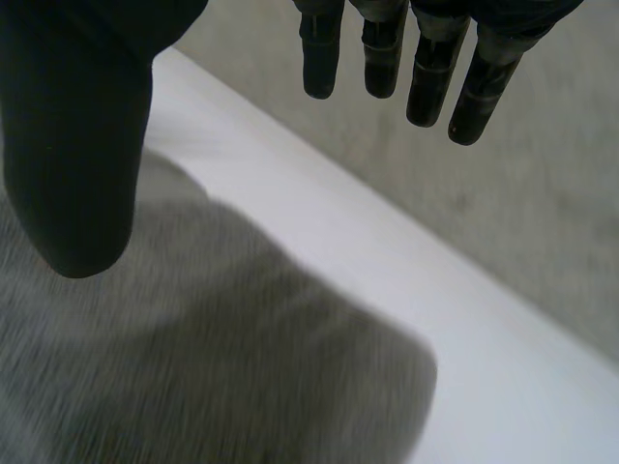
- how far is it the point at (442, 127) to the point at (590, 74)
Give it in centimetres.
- 20.2 cm
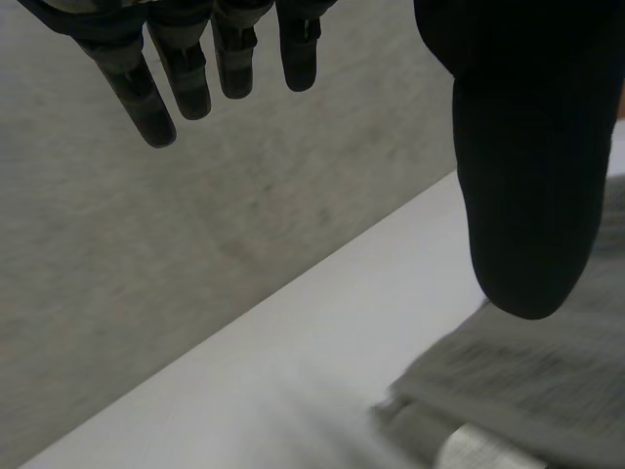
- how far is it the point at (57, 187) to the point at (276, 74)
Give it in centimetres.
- 39.8 cm
